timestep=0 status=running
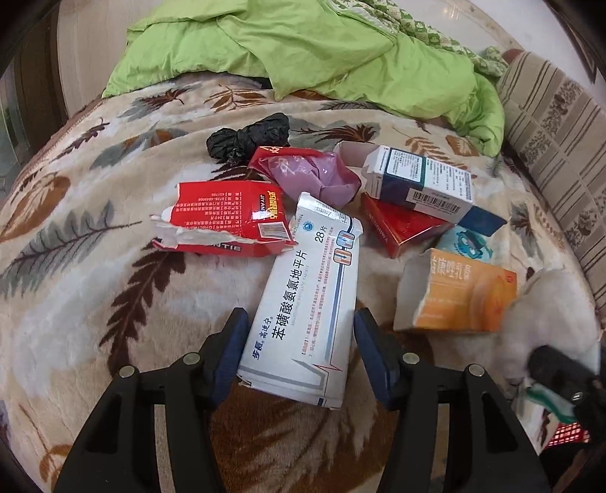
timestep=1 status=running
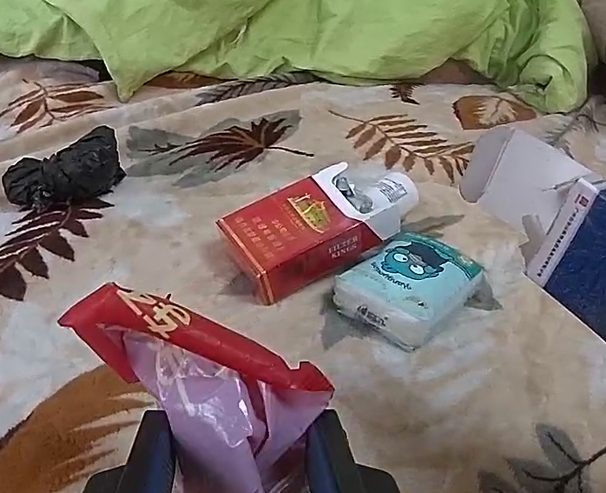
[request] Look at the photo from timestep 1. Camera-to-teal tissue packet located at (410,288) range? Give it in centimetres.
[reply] Around 26.4 centimeters.
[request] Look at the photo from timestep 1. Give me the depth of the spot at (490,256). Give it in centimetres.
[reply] I'd estimate 33.2 centimeters.
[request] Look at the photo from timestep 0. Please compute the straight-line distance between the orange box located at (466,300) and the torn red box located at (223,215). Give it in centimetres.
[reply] roughly 15.9 centimeters
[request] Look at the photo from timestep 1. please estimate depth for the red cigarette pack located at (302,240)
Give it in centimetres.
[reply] The camera is 27.7 centimeters from the red cigarette pack located at (302,240).
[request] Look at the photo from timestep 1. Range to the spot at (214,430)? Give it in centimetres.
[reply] The camera is 10.4 centimeters from the spot at (214,430).
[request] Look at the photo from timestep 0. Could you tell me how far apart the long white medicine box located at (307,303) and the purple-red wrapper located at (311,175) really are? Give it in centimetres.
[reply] Approximately 8.3 centimeters.
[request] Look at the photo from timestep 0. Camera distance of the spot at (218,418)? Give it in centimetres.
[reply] The depth is 8.6 centimeters.
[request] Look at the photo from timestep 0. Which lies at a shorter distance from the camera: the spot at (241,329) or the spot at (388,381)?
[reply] The spot at (388,381) is closer.
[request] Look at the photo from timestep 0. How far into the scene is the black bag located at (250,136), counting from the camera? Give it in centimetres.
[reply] 18.7 centimeters.
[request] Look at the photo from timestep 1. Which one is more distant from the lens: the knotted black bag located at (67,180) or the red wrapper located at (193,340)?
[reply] The knotted black bag is the farther one.
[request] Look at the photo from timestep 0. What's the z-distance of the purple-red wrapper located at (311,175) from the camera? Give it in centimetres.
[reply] Approximately 14.8 centimeters.
